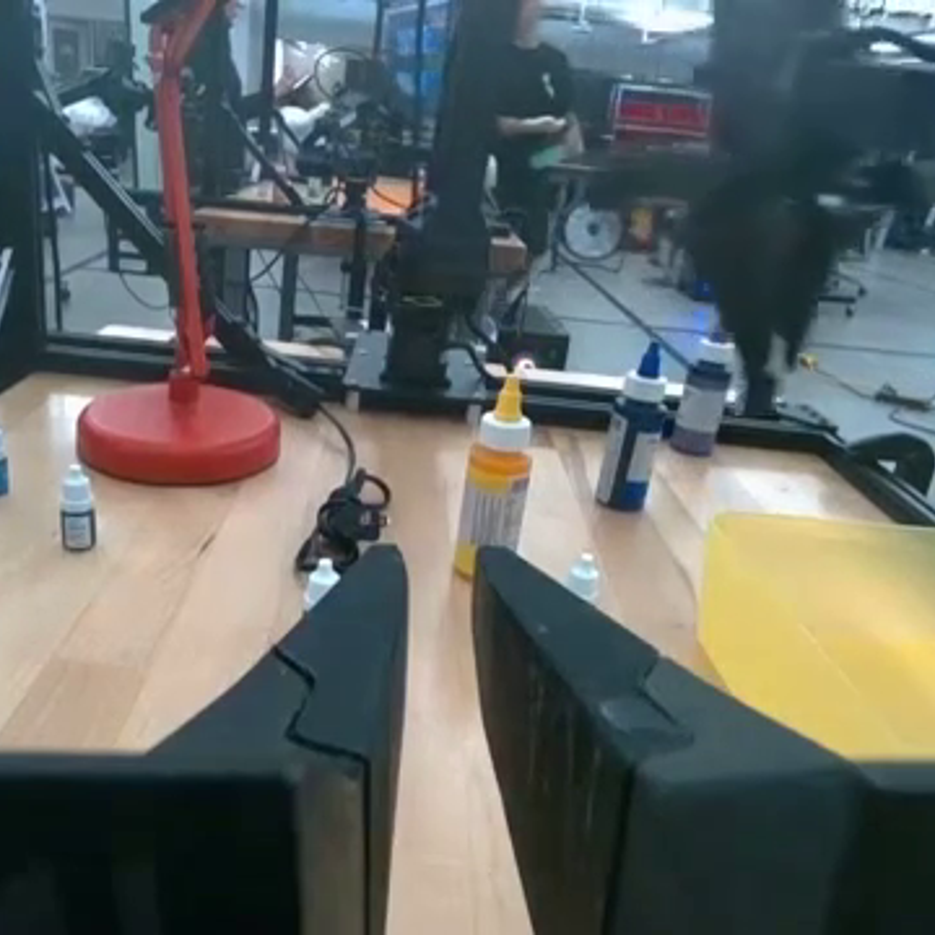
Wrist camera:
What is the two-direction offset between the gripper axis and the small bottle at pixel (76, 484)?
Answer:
0.178 metres left, 0.124 metres down
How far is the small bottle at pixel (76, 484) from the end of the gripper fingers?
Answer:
0.421 metres
